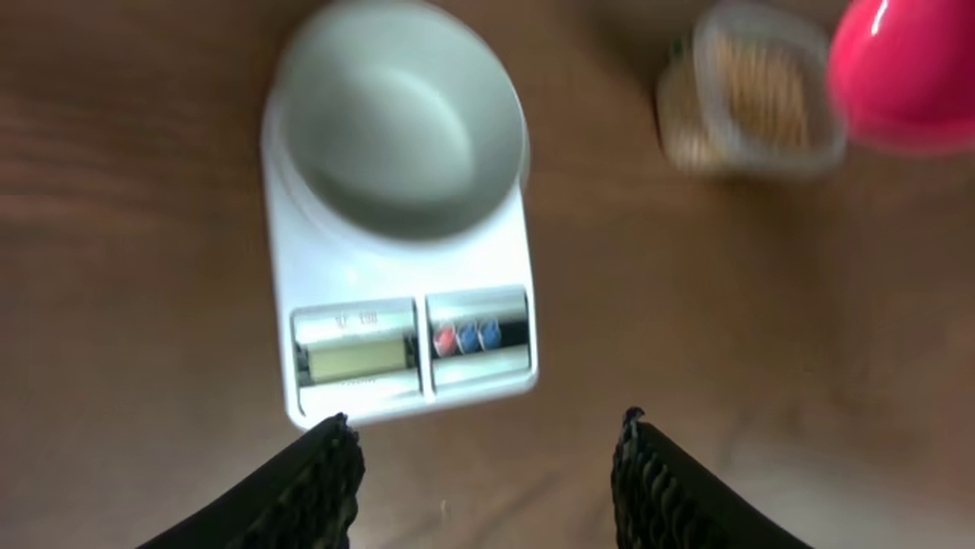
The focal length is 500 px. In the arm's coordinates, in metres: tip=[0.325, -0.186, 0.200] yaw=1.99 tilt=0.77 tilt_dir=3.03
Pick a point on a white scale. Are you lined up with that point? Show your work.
White scale: pixel (407, 311)
Where the gripper would land, going straight down: (328, 396)
Gap right in the image ≈ 0.039 m
Gap up in the image ≈ 0.047 m
Image right, in the arm's axes = (cos(yaw), sin(yaw)) = (cos(1.99), sin(1.99)) = (-0.407, 0.913)
Image up, in the arm's axes = (-sin(yaw), cos(yaw)) = (-0.913, -0.407)
Move = gap right * image right + gap up * image up = 0.039 * (-0.407, 0.913) + 0.047 * (-0.913, -0.407) = (-0.059, 0.016) m
New position = tip + move = (0.325, -0.186) + (-0.059, 0.016) = (0.266, -0.170) m
Distance to move = sqrt((-0.059)^2 + 0.016^2) = 0.061 m
Lined up (within 0.02 m)? 0.061 >= 0.02, so no
